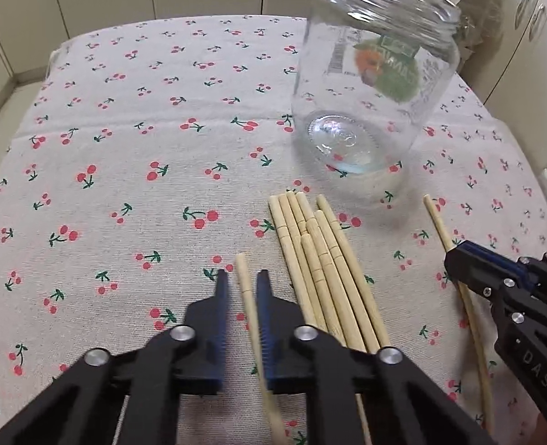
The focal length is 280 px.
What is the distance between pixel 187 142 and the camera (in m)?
0.167

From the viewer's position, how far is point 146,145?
0.161 metres

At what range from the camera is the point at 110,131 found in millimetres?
162

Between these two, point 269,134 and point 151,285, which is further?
point 269,134

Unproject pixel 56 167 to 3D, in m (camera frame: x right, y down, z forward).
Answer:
(-0.142, -0.035, 0.142)

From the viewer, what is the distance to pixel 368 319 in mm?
129

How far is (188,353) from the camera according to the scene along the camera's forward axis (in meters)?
0.074

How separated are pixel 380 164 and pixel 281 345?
13.8 centimetres

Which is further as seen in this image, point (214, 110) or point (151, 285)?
point (214, 110)

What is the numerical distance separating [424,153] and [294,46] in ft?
0.544

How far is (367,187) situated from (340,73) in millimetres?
74

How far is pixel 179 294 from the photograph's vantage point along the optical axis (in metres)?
0.123

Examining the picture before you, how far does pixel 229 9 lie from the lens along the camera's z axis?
2.412 ft

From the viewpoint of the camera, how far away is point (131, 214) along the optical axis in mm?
137

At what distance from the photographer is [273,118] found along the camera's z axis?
18.9cm

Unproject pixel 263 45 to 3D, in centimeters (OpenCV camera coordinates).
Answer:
(-0.5, -17.5, 24.0)

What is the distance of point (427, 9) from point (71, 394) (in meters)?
0.182

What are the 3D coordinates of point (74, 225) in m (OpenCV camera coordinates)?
(-0.110, 0.003, 0.128)

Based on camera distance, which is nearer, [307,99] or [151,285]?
[151,285]

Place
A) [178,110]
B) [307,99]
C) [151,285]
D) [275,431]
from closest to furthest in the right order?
[275,431], [151,285], [307,99], [178,110]

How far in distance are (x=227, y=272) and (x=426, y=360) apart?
0.118 metres

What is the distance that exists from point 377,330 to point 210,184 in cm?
12.0

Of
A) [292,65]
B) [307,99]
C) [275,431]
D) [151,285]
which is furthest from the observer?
[292,65]
